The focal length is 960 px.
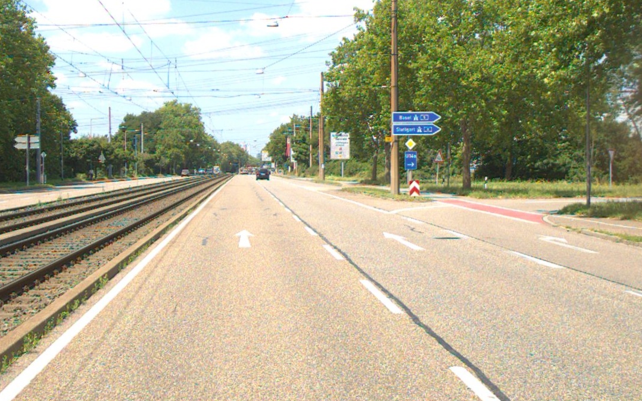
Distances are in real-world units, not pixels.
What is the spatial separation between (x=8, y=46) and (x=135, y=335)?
7334 centimetres

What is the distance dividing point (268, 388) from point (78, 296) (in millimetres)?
4329

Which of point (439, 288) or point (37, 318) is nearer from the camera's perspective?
point (37, 318)

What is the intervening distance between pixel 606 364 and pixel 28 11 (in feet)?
250

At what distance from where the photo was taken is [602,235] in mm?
23556

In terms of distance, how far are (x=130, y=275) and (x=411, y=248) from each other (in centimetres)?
724

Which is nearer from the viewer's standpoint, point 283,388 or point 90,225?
point 283,388

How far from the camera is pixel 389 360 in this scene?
7809 millimetres

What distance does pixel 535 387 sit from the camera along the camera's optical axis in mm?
7001

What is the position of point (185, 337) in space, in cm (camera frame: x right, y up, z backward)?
(-121, -116, -852)

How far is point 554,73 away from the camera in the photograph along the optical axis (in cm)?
2986

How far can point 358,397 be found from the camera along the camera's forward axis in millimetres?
6632

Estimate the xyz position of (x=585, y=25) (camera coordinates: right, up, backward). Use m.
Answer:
(8.17, 5.17, -30.13)

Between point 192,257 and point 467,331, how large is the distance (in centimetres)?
770

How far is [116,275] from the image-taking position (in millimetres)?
13255

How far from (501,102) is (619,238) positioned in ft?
116

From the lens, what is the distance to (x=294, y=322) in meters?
9.55

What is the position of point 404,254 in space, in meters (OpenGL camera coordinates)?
(1.50, -0.93, -17.68)

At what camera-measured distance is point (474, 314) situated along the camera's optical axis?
10526mm

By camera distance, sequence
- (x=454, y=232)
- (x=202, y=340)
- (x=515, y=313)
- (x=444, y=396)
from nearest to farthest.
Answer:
(x=444, y=396)
(x=202, y=340)
(x=515, y=313)
(x=454, y=232)

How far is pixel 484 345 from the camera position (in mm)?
8666

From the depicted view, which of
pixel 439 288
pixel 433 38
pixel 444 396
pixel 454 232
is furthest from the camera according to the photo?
pixel 433 38

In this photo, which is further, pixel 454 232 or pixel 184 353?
pixel 454 232
